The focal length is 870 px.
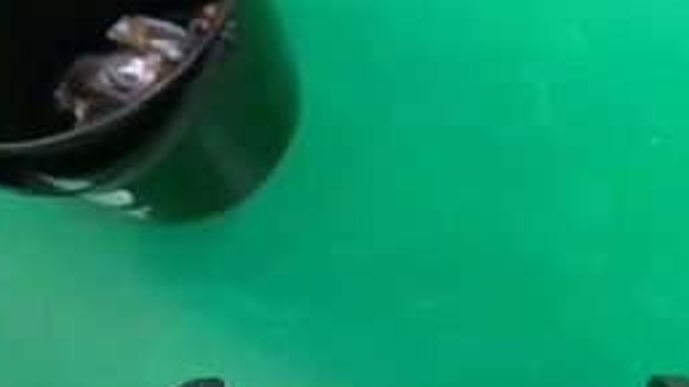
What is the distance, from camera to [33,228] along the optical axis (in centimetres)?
41.0

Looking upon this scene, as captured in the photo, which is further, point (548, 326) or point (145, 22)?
point (145, 22)

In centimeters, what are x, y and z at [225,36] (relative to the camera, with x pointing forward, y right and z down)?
(28.4, -3.8, -5.0)

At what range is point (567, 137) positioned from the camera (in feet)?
1.184

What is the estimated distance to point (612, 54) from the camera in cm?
37.0

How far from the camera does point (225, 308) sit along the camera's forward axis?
14.58 inches

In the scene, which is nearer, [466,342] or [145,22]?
[466,342]

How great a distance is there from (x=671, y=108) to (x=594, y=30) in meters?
0.049

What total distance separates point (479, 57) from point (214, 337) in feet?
0.547

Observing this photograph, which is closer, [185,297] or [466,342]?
[466,342]

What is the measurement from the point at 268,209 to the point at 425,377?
10.3cm

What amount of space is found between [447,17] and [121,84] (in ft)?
0.482

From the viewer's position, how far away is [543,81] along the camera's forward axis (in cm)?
37.3

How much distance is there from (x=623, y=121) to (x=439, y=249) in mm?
92

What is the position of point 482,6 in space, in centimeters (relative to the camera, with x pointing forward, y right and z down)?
(39.4, 6.2, -8.3)

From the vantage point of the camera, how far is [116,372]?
37.2 centimetres

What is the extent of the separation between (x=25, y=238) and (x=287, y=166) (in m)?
0.130

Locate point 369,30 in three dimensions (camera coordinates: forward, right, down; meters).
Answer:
(0.404, 0.012, -0.073)

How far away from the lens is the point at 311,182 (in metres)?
0.383

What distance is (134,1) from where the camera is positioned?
0.412m

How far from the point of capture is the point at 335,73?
40.1cm
